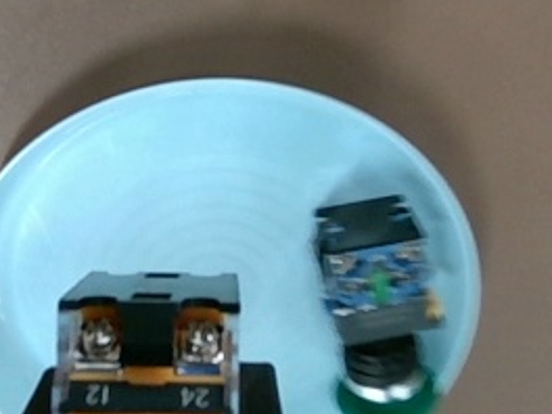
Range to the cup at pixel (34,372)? This photo doesn't show any cup.
Point to the pale blue plate, then give the depth in mm. (180,203), 290 millimeters
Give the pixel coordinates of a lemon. I'd need a view that shows the lemon, and this one doesn't.
